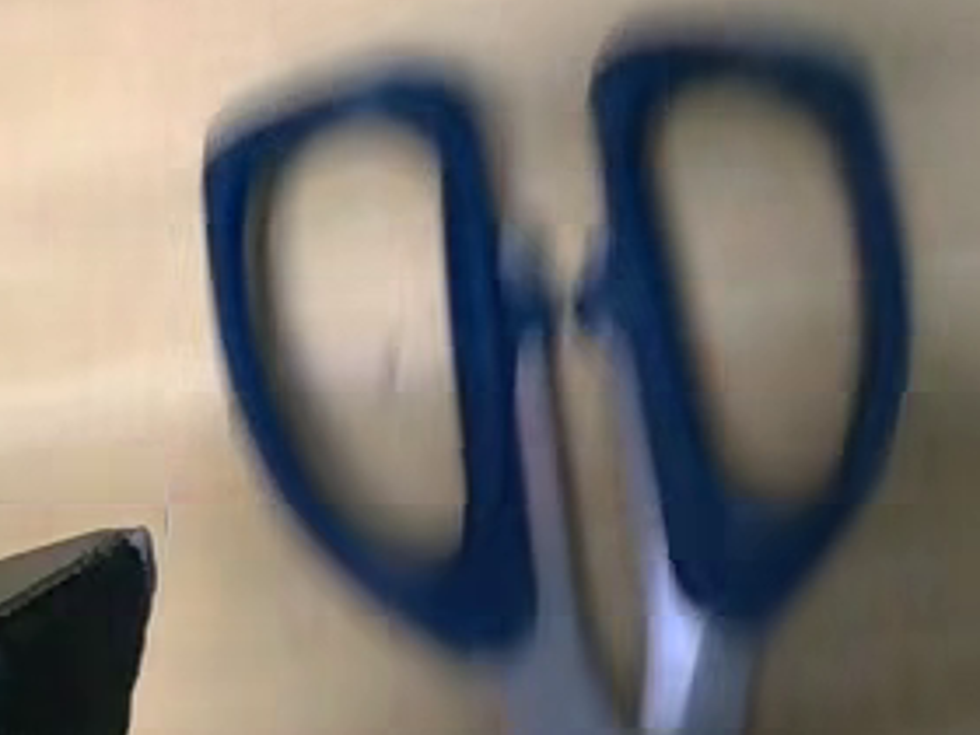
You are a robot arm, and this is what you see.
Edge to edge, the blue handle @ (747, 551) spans 3.8 centimetres.
